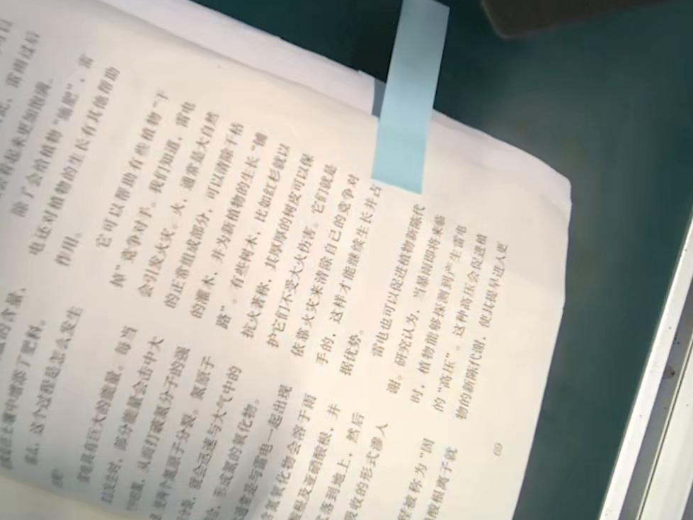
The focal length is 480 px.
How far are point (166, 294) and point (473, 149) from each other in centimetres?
12.3

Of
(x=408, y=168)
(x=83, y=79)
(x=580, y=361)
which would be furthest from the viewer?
(x=580, y=361)

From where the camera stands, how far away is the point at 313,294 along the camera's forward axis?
14.8 centimetres

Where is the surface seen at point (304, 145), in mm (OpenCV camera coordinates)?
(-15, -35, 155)

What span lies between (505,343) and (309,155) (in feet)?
0.288

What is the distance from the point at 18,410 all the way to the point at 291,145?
0.111 metres

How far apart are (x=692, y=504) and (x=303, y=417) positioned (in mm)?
195

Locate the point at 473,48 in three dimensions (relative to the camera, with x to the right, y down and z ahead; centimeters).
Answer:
(5.2, -8.2, 20.5)

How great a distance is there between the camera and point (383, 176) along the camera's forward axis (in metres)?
0.161

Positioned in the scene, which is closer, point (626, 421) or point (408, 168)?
point (408, 168)

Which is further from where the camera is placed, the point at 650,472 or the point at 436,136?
the point at 650,472

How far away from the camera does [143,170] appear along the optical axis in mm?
140

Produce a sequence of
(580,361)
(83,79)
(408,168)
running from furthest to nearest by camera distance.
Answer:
1. (580,361)
2. (408,168)
3. (83,79)

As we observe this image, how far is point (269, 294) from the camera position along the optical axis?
5.69 inches

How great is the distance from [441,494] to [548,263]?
0.085m

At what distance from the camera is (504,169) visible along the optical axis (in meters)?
0.190

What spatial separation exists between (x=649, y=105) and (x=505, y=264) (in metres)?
0.118

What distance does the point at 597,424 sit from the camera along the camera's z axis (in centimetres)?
21.7

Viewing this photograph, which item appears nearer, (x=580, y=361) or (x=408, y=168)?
(x=408, y=168)

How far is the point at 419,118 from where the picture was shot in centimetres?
18.0

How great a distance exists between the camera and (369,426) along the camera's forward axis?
5.87 inches

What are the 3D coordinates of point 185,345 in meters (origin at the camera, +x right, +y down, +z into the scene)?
(-0.048, 0.024, 0.137)

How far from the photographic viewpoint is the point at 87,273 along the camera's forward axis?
132 millimetres
